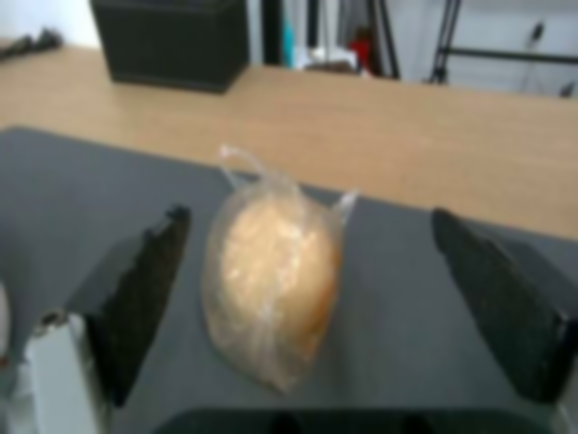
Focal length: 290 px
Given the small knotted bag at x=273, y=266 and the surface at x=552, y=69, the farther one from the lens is the surface at x=552, y=69.
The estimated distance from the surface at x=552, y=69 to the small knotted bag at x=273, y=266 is 3083 mm.
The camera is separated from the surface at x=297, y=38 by 1127 mm.
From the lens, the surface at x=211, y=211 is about 269 mm away.
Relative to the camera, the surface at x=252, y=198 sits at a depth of 184 mm.
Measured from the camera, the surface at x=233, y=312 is 162 mm away.
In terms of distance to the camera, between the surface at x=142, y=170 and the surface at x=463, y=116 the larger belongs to the surface at x=463, y=116.
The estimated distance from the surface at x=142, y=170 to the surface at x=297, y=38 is 965 mm.
